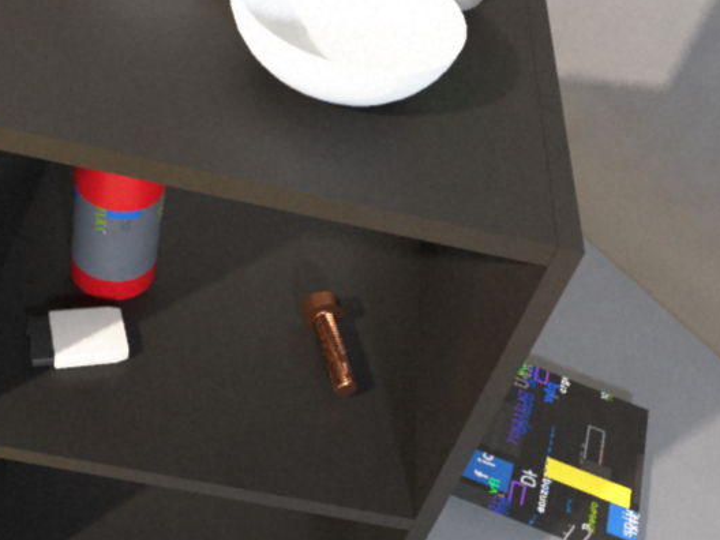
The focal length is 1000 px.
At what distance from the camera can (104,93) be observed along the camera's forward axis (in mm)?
362

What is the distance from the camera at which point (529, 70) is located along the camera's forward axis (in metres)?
0.442

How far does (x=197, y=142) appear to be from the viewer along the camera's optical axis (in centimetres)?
35.5

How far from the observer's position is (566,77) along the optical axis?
1109 mm

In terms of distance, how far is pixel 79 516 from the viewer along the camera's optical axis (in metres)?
0.662

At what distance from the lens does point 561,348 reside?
0.892 metres

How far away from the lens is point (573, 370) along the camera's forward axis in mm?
877

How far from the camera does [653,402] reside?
2.861 feet

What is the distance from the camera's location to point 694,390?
2.935ft

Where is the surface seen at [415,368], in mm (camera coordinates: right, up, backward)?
(31, -56, -563)

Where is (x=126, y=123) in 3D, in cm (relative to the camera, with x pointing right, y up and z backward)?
(-8.3, 5.2, -35.3)

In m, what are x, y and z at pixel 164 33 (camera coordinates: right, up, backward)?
(-0.078, 0.094, -0.396)
